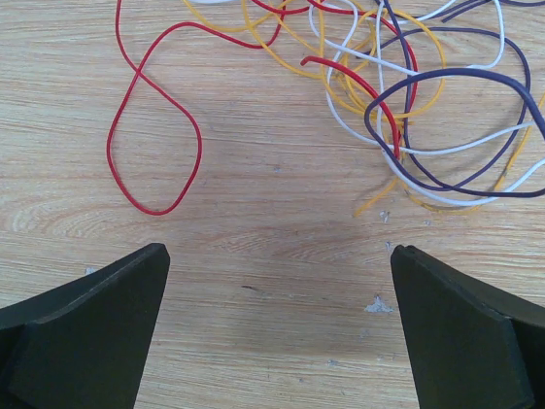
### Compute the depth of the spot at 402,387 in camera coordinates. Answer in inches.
6 in

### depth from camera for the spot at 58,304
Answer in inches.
3 in

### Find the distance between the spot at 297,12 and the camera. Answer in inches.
9 in

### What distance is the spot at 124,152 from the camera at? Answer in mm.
212 mm

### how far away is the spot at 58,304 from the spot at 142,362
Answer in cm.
5 cm

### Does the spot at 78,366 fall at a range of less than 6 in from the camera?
Yes

